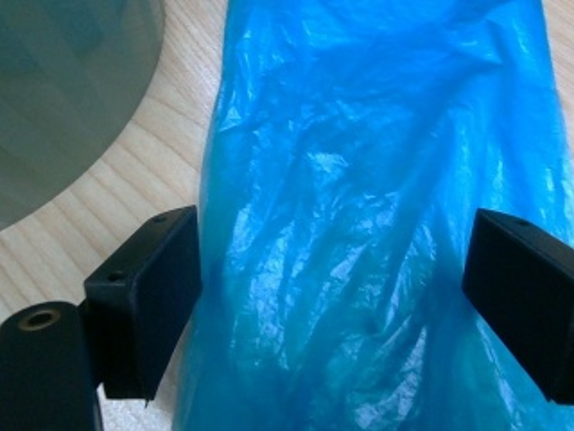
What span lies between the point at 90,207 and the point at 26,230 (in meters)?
0.02

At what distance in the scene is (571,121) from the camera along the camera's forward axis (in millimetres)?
128

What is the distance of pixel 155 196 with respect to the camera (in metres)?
0.12

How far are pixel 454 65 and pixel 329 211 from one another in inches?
2.75

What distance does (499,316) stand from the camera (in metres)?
0.08

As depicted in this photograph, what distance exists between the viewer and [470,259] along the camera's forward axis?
0.298ft

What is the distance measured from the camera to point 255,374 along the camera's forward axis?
0.332 ft

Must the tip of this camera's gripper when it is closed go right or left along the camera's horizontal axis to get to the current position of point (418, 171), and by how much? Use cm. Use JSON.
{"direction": "right", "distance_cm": 3.0}

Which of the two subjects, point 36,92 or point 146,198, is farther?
point 146,198

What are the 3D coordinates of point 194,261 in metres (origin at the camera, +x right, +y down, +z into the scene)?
(-0.021, 0.011, 0.090)

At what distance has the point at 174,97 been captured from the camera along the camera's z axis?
128mm

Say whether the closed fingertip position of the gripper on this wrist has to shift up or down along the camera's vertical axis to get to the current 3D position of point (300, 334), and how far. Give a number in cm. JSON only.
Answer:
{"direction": "down", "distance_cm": 2.4}

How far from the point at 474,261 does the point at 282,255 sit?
0.05 m

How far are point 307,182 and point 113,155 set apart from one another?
6.1cm

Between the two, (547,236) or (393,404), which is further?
(393,404)

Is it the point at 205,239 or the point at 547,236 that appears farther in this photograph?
the point at 205,239

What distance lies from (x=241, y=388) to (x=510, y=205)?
0.10 metres

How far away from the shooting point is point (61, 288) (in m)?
0.11

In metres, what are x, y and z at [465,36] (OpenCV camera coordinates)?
(0.064, -0.064, 0.137)

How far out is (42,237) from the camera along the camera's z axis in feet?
0.37

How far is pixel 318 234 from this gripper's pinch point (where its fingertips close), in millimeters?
4

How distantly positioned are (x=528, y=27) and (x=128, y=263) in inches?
6.12

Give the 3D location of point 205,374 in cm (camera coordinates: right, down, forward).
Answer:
(-2.1, 4.1, 10.1)

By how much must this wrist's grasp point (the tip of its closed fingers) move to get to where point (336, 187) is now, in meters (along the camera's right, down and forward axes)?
(0.004, -0.017, 0.006)

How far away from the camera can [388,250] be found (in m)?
0.11
